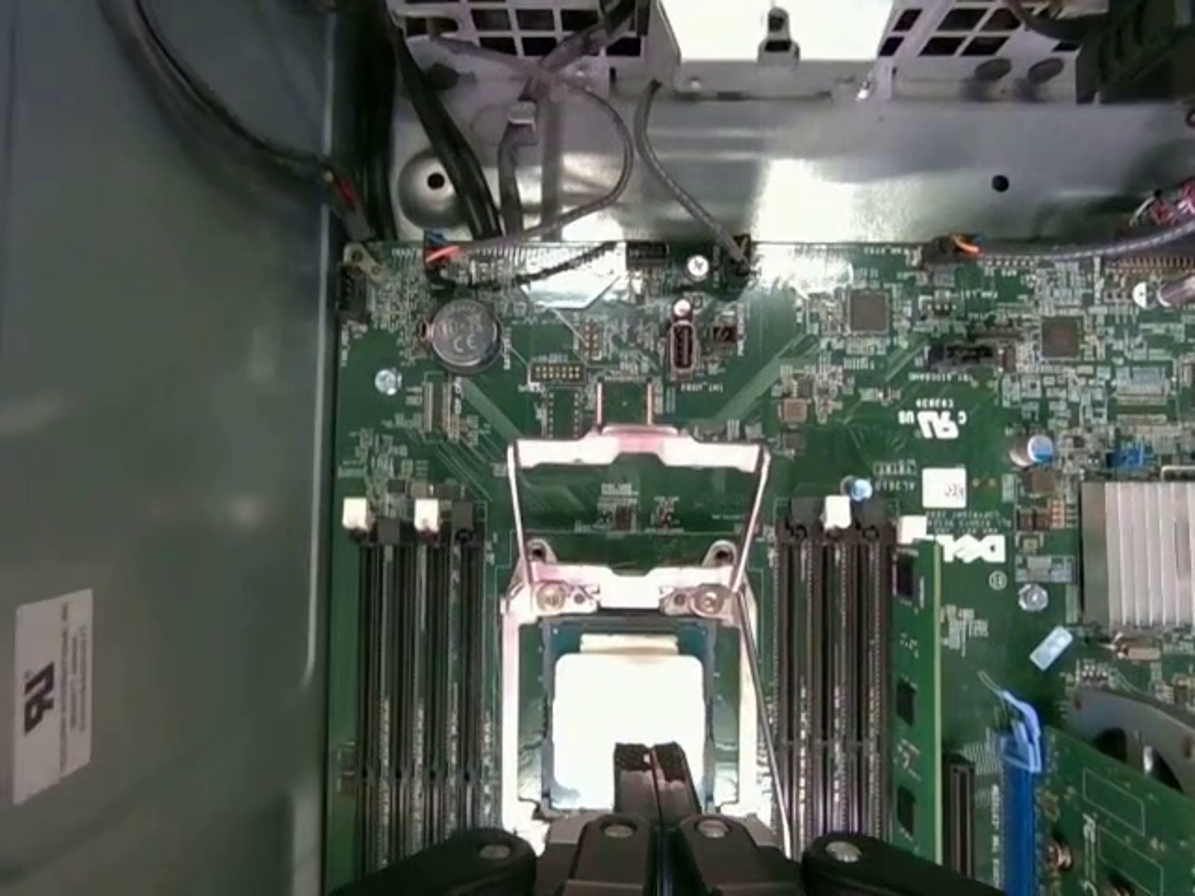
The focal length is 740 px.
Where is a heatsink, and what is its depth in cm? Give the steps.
Location: (1136, 551)
Edges: (1138, 482), (1138, 628)
Size in pixels = 628 - 482 = 146 px
True size ≈ 4.1 cm
Distance = focal length × true size / size in pixels = 740 × 4.1 / 146 = 20.8 cm
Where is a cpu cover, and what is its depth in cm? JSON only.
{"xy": [637, 448], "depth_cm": 22.3}
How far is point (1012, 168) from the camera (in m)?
0.24
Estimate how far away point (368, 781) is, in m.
0.22
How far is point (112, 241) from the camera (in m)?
0.13
